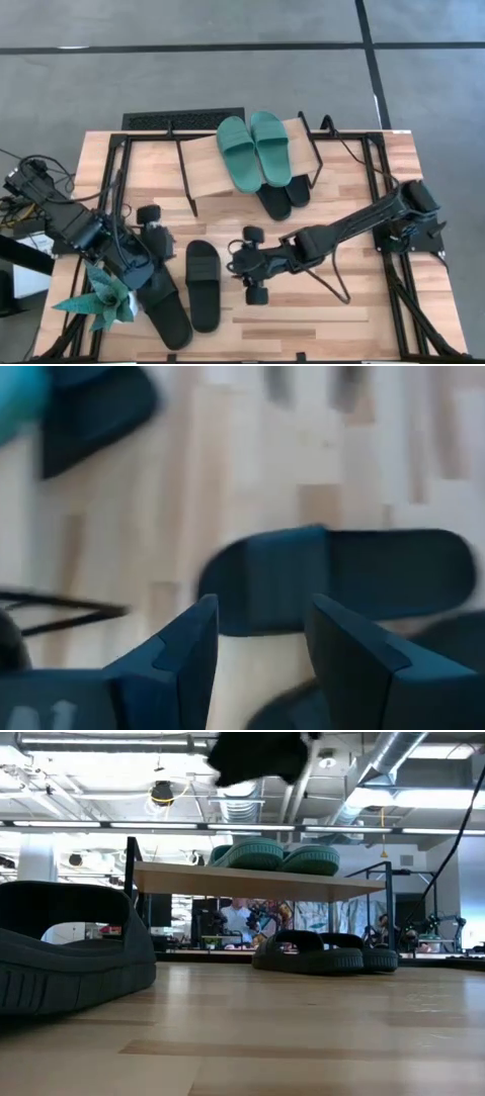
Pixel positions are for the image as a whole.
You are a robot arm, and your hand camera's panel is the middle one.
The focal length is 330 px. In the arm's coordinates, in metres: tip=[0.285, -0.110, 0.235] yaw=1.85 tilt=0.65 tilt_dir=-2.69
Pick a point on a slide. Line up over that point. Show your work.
Slide: at (343, 576)
Spot straight below the gripper: (274, 634)
Gap right in the image ≈ 0.067 m
Gap up in the image ≈ 0.054 m
Image right, in the arm's axes = (cos(yaw), sin(yaw)) = (cos(1.85), sin(1.85)) = (-0.276, 0.961)
Image up, in the arm's axes = (-sin(yaw), cos(yaw)) = (-0.961, -0.276)
Move = gap right × image right + gap up × image up = 0.067 × (-0.276, 0.961) + 0.054 × (-0.961, -0.276) = (-0.070, 0.049) m
Goal = tip + move = (0.285, -0.110) + (-0.070, 0.049) = (0.215, -0.061) m
Length of the move = √((-0.070)² + 0.049²) = 0.085 m
Already lined up (within 0.02 m)? 0.085 ≥ 0.02, so no
